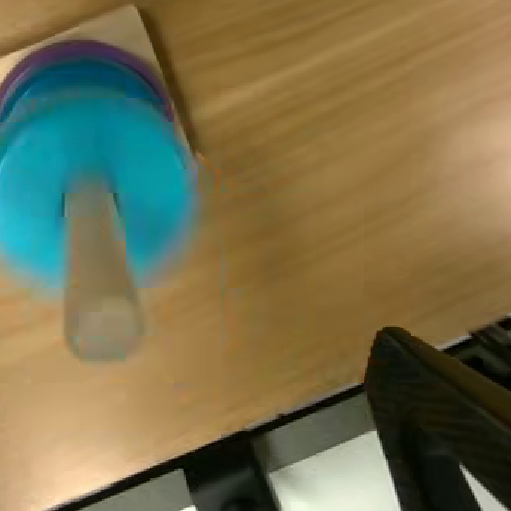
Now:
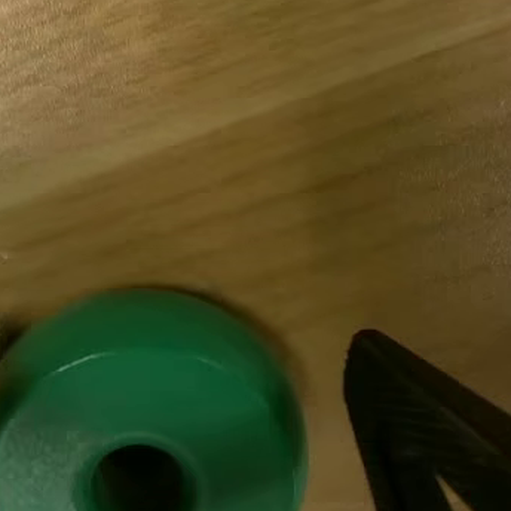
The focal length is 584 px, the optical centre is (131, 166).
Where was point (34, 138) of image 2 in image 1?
out of view
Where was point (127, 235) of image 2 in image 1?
out of view
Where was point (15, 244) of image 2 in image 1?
out of view
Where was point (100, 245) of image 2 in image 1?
out of view
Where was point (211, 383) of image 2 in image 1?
out of view
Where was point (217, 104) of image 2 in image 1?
out of view
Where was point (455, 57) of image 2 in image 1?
out of view
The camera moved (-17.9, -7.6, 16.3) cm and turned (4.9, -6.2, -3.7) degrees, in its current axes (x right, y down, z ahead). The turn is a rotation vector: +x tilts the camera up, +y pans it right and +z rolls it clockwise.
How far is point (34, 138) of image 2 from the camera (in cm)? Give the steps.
In image 1: out of view, so can't triangulate
Depth by eye: about 10.1 cm
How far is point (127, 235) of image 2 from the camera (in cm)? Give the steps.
In image 1: out of view, so can't triangulate
Depth by eye: about 10.4 cm
